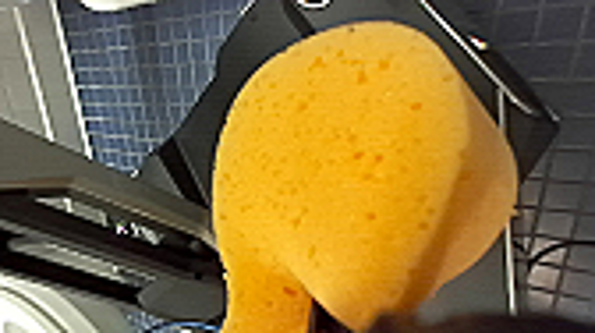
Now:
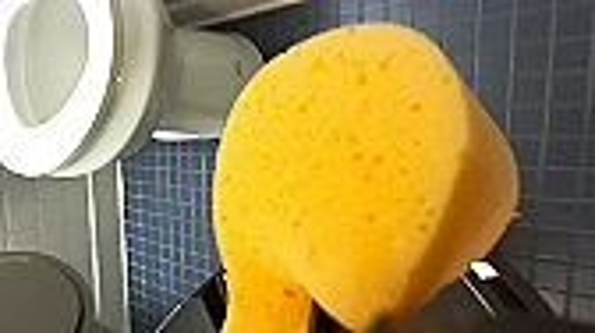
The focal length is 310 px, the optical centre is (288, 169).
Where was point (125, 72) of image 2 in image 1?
out of view
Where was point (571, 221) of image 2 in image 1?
[578, 30]
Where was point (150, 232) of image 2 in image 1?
[112, 125]
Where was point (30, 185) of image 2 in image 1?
out of view
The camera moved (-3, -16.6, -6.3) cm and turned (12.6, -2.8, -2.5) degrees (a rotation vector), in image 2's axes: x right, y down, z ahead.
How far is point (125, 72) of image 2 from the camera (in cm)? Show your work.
Match in image 1: out of view, so can't triangulate
Depth: about 40.9 cm
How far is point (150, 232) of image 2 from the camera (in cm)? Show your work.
Match in image 1: (112, 125)
Lens distortion: small
With the camera's turn undone = (112, 125) rotated by (-12.6, 2.8, 2.5) degrees = (134, 187)
Parallax in y = 187 - 232 = -45 px
Pixels from centre = 187 - 169 = 18 px
Depth = (focal length * move down - pixels from centre * move ahead) / parallax = (310 * (-16.6) - 18 * (-6.3)) / (-45) = (-5146 - (-113.4)) / (-45) = -5032.6 / (-45) = 111.8 cm
